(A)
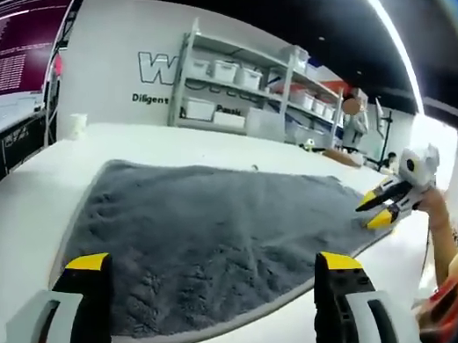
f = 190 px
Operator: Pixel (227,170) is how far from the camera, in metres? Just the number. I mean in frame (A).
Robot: 0.44
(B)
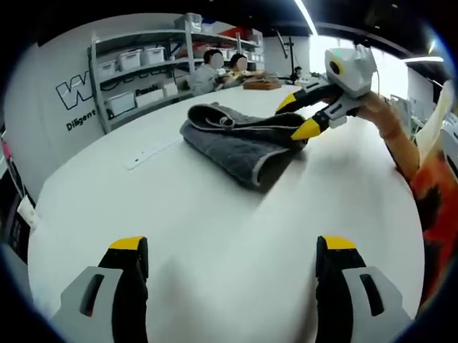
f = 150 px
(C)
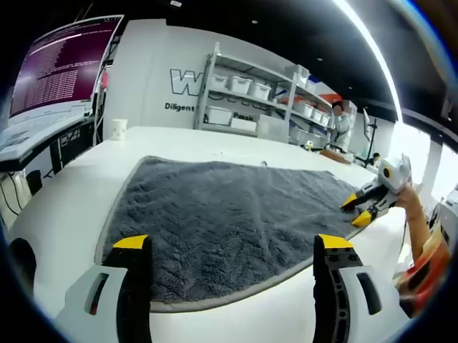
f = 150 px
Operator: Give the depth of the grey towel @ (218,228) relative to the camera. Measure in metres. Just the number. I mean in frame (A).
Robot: 0.22
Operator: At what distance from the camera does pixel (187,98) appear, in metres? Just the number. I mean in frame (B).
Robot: 2.68
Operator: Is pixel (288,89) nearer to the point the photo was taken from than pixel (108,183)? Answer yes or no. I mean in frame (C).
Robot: No
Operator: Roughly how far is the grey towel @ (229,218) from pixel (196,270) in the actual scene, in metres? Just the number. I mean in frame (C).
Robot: 0.10
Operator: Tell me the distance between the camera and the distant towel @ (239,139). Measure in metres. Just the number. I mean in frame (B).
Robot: 0.25
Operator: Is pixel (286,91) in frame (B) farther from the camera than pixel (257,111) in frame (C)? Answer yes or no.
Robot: No
